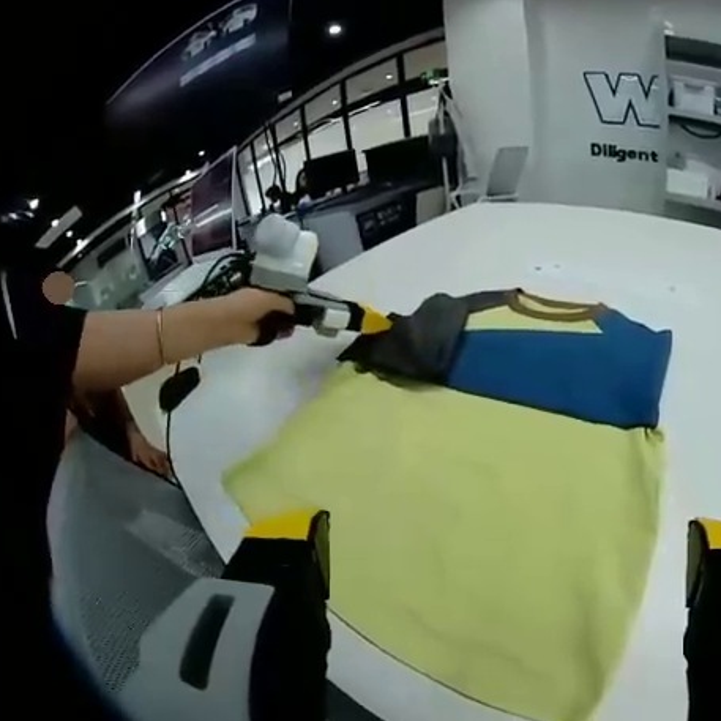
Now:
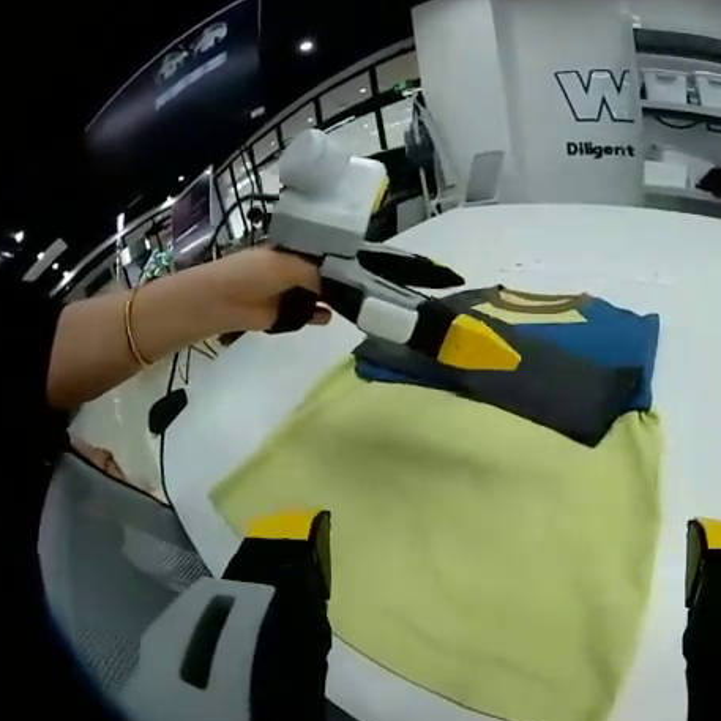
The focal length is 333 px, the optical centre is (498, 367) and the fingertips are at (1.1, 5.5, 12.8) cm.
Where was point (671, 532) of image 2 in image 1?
[667, 541]
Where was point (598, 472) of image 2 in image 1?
[602, 481]
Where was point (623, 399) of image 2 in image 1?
[632, 413]
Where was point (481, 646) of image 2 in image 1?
[478, 636]
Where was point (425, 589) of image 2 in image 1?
[427, 580]
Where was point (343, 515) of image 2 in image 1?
[351, 505]
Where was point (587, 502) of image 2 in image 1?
[590, 508]
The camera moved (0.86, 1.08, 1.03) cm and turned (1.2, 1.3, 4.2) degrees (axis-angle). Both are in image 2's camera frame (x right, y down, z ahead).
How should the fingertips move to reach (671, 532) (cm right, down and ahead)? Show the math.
Same point in image 1: (667, 541)
Lens distortion: too large to triangulate
Estimated depth ≈ 17.0 cm
Right of the camera ≈ 10.8 cm
Down from the camera ≈ 10.4 cm
From the fingertips = (right, down, depth) - fingertips = (10.8, 10.4, 17.0) - (1.1, 5.5, 12.8) = (9.7, 4.9, 4.2) cm
Between the fingers? no
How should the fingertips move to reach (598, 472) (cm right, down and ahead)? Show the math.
Same point in image 1: (602, 481)
Lens distortion: small
Corrected for the turn = (602, 481) rotated by (-1.2, -1.3, -4.2) degrees = (603, 480)
Disparity in y = 480 - 472 = 8 px, too small to triangulate
Estimated depth ≈ 21.7 cm
Right of the camera ≈ 7.0 cm
Down from the camera ≈ 7.3 cm
From the fingertips = (right, down, depth) - fingertips = (7.0, 7.3, 21.7) - (1.1, 5.5, 12.8) = (5.9, 1.8, 8.9) cm
Between the fingers? no
